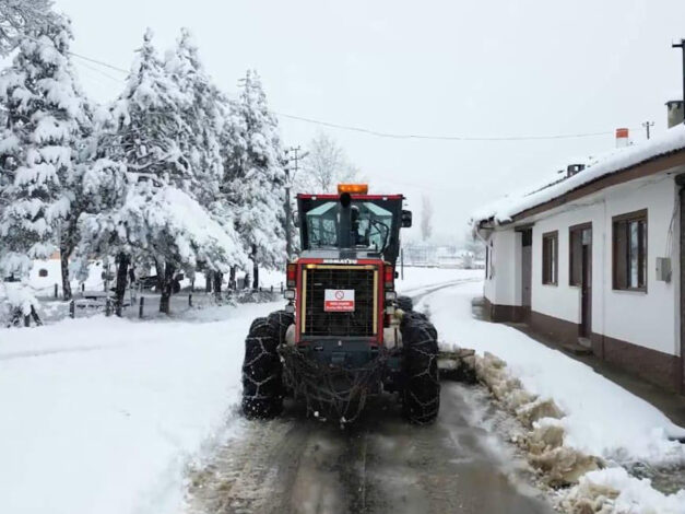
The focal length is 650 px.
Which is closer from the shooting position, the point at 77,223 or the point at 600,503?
the point at 600,503

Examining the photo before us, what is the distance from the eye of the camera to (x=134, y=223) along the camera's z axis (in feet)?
63.5

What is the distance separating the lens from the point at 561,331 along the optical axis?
14.3 meters

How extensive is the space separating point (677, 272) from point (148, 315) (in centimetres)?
1890

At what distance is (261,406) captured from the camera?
7.44 metres

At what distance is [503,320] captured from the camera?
19.5 m

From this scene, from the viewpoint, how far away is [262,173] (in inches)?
1218

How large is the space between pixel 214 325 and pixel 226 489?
47.4ft

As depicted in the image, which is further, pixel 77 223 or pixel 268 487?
pixel 77 223

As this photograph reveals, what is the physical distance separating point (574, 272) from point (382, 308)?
7.76m

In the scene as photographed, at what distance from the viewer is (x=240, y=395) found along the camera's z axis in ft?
27.9

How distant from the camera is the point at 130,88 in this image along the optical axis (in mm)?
20570

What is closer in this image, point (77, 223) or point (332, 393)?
point (332, 393)

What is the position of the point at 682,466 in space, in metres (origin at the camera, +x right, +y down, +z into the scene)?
(3.05, 1.88, 5.86)

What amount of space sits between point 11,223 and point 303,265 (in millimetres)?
15542

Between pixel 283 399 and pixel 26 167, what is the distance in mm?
14949

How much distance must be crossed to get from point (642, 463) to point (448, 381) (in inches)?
173

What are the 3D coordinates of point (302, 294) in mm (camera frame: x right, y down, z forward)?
(-458, 426, 7368)

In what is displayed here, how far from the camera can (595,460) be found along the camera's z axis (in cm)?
553

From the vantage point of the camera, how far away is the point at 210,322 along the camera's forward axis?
21896 millimetres

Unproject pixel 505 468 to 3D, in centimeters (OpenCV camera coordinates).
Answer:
(146, 189, 585)

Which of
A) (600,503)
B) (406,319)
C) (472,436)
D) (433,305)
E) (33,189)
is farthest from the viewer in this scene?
(433,305)

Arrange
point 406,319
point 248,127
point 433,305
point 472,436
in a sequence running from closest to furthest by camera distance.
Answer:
1. point 472,436
2. point 406,319
3. point 433,305
4. point 248,127
